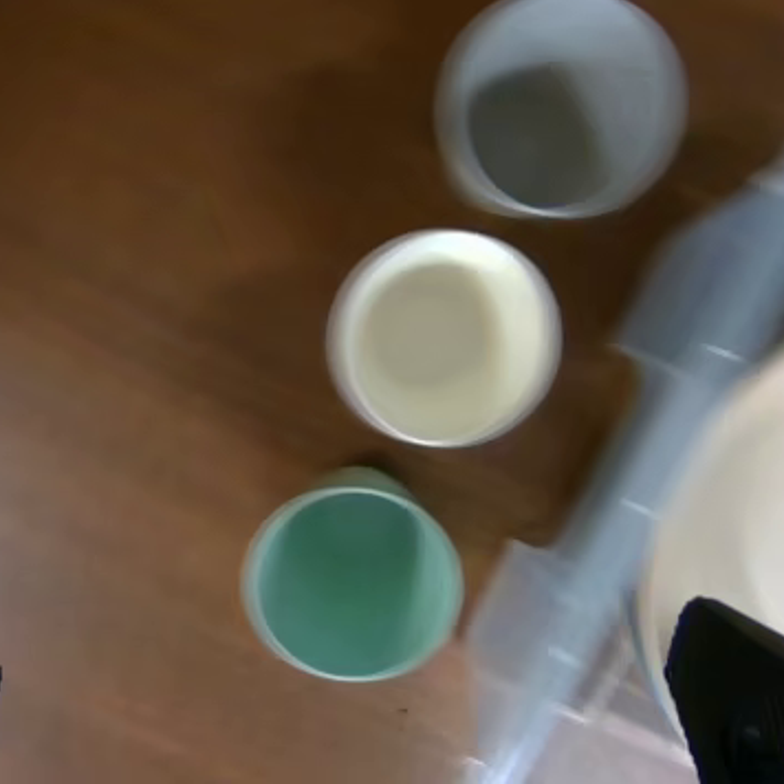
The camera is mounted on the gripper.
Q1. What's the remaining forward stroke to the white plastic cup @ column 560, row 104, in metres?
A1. ~0.274 m

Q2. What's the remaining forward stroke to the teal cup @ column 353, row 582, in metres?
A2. ~0.183 m

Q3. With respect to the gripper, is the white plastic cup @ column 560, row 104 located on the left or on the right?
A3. right

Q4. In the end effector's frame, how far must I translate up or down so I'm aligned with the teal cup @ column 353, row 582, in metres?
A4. down 0.150 m

